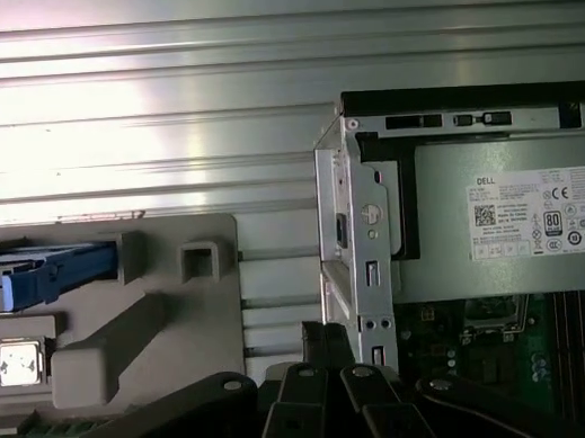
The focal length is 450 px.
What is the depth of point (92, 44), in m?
0.38
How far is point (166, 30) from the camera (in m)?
0.38
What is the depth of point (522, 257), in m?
0.22
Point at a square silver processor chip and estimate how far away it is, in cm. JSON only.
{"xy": [18, 356], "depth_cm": 34.1}
